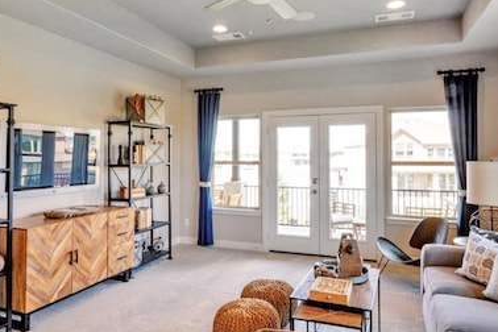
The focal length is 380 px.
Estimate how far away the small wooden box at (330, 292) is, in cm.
250.2
